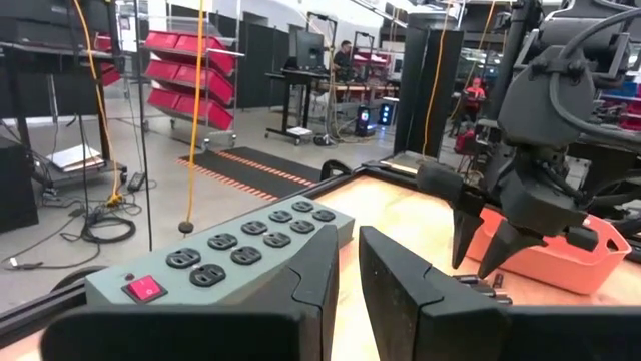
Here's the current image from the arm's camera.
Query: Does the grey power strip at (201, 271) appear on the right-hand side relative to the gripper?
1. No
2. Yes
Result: 1
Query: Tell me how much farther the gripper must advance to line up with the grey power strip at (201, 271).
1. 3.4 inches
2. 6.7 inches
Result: 2
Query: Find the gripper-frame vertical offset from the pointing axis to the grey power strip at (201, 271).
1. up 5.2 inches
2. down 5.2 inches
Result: 2
